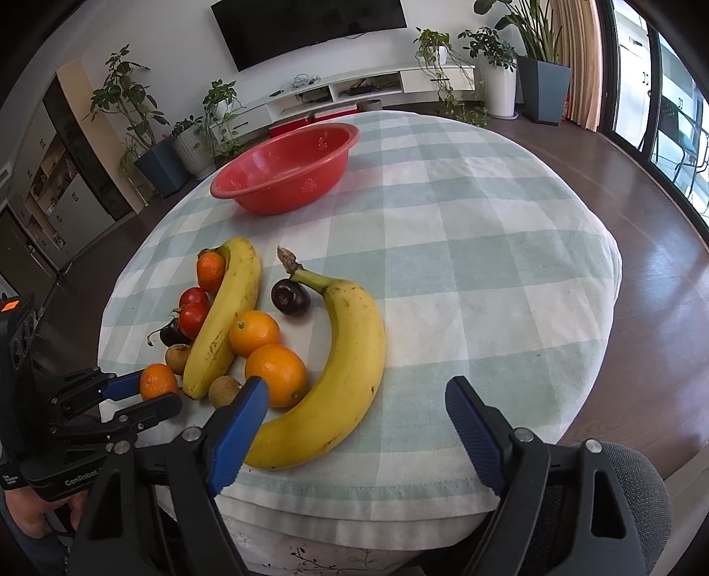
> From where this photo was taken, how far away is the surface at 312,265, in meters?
about 0.235 meters
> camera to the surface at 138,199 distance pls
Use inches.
about 82.9 inches
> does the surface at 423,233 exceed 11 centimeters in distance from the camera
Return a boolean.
true
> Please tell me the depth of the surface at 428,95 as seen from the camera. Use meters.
about 1.642 meters
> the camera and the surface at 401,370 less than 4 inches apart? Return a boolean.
false
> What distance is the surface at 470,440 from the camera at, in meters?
about 0.081 meters
